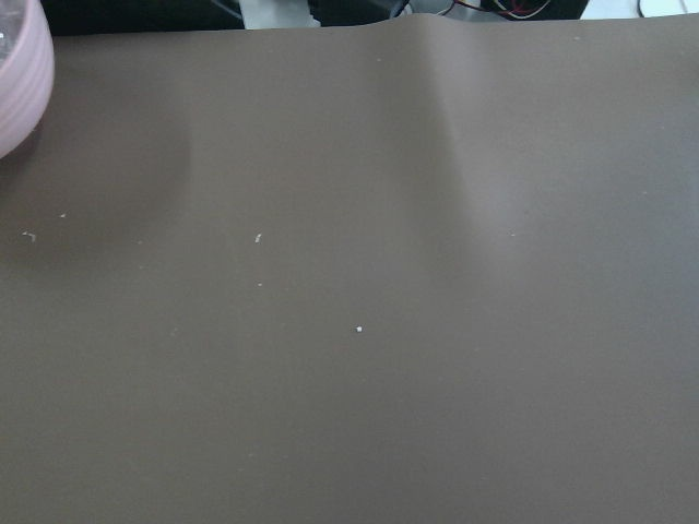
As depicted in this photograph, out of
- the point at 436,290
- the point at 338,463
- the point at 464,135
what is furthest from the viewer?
the point at 464,135

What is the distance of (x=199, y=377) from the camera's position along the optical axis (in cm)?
33.7

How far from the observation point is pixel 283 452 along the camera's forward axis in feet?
1.053

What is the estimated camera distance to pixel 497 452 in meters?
0.324

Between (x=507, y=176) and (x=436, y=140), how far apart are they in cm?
6.3

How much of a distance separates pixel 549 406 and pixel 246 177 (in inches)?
10.71

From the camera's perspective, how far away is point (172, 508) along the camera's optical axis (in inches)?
12.12

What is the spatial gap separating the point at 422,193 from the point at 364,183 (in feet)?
0.148

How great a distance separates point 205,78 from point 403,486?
350 mm

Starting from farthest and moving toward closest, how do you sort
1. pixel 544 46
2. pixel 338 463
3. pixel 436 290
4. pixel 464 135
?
1. pixel 544 46
2. pixel 464 135
3. pixel 436 290
4. pixel 338 463

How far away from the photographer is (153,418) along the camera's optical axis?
0.327 metres

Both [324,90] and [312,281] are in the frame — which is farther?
[324,90]

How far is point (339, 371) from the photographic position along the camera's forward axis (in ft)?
1.116

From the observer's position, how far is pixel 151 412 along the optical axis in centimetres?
32.8

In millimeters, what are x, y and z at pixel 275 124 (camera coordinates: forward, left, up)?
(410, 60, 113)

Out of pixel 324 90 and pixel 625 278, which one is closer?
pixel 625 278

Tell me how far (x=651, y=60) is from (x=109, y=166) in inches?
18.30

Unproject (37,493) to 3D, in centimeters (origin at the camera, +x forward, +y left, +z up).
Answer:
(30.9, 19.1, -14.0)

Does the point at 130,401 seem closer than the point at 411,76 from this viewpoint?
Yes

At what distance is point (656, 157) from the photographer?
16.06 inches

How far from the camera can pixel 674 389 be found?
1.120ft

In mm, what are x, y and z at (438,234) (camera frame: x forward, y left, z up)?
(379, -66, 23)

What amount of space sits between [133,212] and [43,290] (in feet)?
0.270
